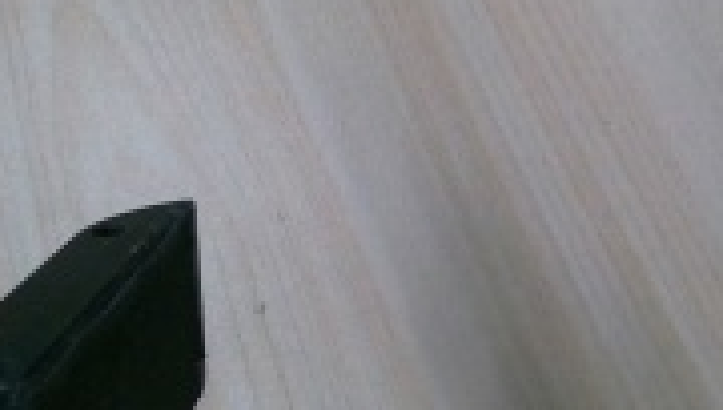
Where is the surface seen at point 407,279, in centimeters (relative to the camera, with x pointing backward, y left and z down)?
(-15.8, -0.9, 1.3)

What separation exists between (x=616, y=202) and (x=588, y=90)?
22 mm

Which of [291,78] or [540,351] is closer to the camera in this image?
[540,351]

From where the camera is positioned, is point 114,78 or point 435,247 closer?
point 435,247

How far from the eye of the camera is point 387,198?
0.531 ft

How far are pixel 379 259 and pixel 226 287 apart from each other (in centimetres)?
2.9

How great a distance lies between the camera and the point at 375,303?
159 mm

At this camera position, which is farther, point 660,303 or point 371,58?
point 371,58

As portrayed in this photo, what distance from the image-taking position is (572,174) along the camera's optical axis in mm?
155

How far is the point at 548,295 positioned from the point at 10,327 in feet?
0.328

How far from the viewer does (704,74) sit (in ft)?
0.501

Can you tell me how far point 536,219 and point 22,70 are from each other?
108mm

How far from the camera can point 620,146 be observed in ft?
0.505

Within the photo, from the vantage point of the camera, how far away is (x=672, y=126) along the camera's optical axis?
0.500ft

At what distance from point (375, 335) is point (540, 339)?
2.9cm

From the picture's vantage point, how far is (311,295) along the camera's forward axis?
0.161 m

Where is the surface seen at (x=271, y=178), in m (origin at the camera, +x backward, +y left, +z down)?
(-0.168, 0.017, -0.005)

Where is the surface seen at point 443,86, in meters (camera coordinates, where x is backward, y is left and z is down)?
(-0.163, -0.016, -0.022)

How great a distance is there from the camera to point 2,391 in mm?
64

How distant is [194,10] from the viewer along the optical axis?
178mm

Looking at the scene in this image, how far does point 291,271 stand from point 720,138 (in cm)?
8.1
